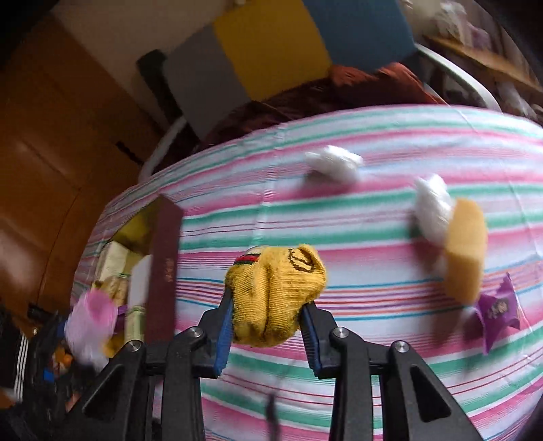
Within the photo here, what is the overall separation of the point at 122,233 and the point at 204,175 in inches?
9.05

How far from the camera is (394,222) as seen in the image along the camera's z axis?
189 mm

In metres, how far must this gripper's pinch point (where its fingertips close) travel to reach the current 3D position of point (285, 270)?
0.04

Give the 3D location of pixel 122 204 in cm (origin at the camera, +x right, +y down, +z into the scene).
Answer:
(-53.8, -12.2, 63.5)

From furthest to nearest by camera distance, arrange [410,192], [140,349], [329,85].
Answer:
[329,85]
[410,192]
[140,349]

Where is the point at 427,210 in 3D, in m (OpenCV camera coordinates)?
(0.150, -0.025, 0.151)

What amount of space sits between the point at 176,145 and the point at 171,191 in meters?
0.74

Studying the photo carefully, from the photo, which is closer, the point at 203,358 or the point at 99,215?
the point at 203,358

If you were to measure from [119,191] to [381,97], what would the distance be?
1.35 m

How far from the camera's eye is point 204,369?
0.196ft

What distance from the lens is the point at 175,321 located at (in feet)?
0.80

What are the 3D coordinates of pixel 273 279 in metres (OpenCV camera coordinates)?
(0.003, 0.021, 0.099)

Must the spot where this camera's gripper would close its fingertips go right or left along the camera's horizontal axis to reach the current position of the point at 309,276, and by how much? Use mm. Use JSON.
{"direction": "right", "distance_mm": 20}

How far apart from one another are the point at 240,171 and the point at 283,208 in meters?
0.13

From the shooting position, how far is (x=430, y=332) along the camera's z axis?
124 millimetres

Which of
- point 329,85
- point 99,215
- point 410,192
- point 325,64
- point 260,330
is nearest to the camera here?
point 260,330

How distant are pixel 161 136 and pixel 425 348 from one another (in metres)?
1.74

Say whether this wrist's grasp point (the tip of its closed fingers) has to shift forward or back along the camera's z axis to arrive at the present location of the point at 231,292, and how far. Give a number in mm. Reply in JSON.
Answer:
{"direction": "back", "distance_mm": 25}

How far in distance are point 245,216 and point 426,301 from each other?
9.37 inches

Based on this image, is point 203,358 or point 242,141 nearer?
point 203,358

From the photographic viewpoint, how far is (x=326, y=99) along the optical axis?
50.8 centimetres

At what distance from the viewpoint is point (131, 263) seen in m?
0.38

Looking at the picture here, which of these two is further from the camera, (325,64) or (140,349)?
(325,64)

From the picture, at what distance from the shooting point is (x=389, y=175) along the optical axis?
0.21 m

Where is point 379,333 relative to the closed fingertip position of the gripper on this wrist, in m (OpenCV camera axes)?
(0.096, 0.047, 0.018)

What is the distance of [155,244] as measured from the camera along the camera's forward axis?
26.2cm

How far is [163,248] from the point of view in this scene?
27.6 centimetres
